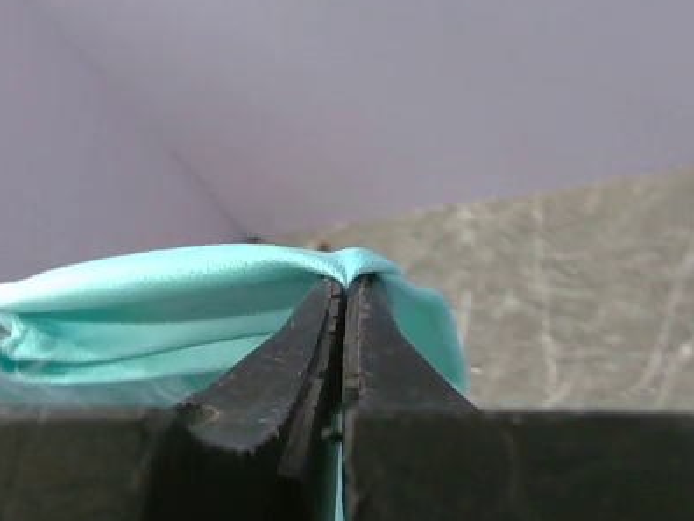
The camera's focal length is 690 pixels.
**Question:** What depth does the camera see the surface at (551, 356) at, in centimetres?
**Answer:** approximately 77.3 centimetres

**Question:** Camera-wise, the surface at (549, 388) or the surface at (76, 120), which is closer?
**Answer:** the surface at (549, 388)

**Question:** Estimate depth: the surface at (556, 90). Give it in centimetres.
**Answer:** approximately 81.7 centimetres

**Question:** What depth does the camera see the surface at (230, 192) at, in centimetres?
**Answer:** approximately 122.3 centimetres

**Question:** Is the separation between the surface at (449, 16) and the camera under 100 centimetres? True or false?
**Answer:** true

